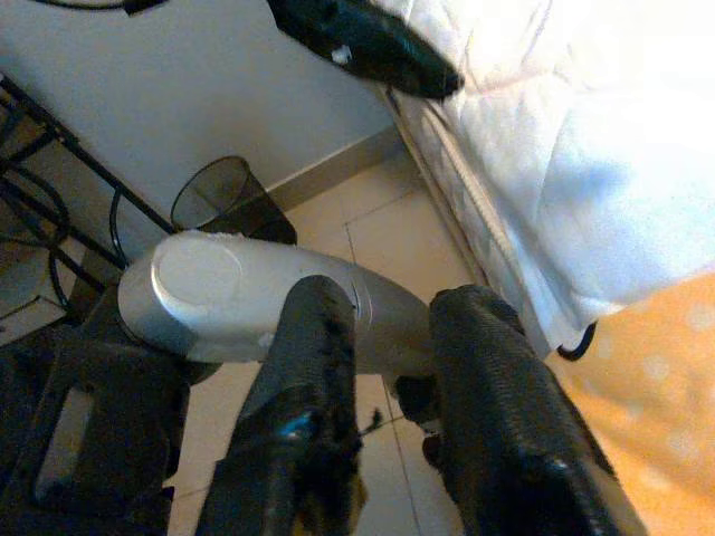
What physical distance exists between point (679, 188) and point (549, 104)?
97mm

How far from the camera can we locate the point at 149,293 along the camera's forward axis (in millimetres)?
269

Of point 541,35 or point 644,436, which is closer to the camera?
point 644,436

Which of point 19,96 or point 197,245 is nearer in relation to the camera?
point 197,245

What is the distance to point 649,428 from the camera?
19.3cm

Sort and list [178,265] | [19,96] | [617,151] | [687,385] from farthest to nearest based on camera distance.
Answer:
[19,96]
[178,265]
[617,151]
[687,385]

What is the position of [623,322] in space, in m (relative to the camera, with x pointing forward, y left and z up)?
(0.209, -0.122, -0.026)

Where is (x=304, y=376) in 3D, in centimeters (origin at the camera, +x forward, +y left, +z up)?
(6.6, 0.8, -1.6)

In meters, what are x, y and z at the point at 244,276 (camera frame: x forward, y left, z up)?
(0.300, 0.076, -0.007)

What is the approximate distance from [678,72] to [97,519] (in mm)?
346

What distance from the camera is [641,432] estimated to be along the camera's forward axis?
0.197m

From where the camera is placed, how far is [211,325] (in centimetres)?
28.0

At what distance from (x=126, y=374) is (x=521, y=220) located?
249 mm

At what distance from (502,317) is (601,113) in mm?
211

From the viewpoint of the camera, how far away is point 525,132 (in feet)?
0.921

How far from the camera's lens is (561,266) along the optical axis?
246 mm

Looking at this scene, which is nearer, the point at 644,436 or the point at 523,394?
the point at 523,394

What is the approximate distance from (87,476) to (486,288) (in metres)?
0.205

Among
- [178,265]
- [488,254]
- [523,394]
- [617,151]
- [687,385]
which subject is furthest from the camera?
[488,254]

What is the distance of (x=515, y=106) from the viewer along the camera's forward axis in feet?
0.963

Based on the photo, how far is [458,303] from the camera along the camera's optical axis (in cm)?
8.9

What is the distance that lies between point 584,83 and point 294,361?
26.4cm

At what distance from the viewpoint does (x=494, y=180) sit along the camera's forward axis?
314 millimetres
